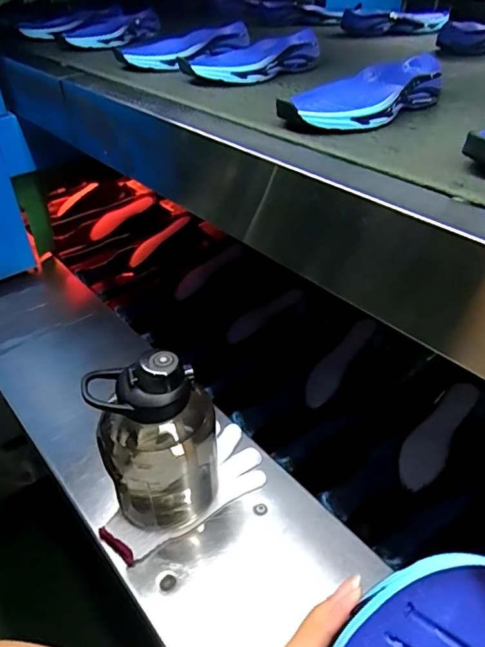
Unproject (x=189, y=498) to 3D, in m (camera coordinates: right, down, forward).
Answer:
(-0.063, 0.210, 0.590)

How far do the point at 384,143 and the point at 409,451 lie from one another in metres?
0.442

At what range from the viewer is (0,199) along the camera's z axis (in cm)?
104.3

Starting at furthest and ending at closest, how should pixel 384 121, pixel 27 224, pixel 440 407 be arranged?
pixel 27 224 > pixel 440 407 > pixel 384 121

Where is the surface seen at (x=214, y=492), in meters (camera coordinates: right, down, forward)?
(-0.035, 0.209, 0.606)

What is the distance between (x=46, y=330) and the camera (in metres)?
0.906

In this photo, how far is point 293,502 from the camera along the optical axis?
61.9 centimetres

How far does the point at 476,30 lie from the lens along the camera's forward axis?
0.798 m

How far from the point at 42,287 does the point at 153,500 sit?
618 millimetres

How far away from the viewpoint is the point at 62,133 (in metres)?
0.720

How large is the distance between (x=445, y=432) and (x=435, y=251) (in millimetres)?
299

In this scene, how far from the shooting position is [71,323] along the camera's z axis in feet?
3.062

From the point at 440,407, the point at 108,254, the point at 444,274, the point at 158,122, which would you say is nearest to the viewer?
the point at 158,122

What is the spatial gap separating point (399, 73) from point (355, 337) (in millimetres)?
429

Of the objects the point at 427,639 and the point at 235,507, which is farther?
the point at 235,507

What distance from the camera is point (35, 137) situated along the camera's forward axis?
3.000 feet

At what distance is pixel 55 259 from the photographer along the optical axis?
1.152m

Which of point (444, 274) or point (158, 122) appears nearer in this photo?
point (158, 122)

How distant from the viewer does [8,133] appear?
34.98 inches

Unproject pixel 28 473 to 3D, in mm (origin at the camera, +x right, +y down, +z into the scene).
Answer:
(-539, 378, 1237)

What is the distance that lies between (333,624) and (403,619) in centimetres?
3.3

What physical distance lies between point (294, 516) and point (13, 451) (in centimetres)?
85.9

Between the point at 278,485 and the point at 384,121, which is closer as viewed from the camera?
the point at 384,121
